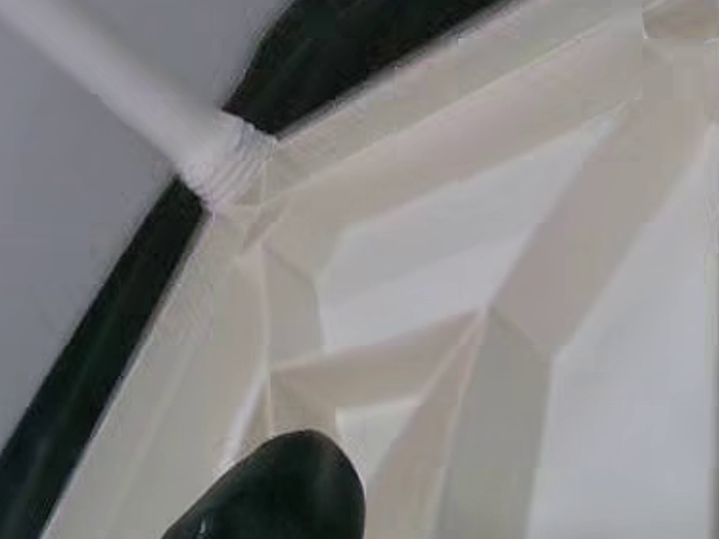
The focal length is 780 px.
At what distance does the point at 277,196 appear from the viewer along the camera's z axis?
34.6cm

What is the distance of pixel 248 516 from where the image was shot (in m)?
0.080

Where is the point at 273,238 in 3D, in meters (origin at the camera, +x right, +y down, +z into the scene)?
(-0.035, -0.013, 0.342)

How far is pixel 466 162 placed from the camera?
0.284 m

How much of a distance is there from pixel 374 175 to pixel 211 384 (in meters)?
0.102

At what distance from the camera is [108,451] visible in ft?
0.997

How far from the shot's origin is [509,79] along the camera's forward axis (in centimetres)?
26.3

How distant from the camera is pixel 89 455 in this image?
1.004ft

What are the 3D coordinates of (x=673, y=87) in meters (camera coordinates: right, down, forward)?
(0.088, -0.051, 0.213)

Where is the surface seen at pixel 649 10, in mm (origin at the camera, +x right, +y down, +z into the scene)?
(84, -75, 222)

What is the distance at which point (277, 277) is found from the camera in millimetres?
328

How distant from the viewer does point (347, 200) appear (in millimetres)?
324

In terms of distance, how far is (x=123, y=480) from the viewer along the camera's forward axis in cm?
29.2
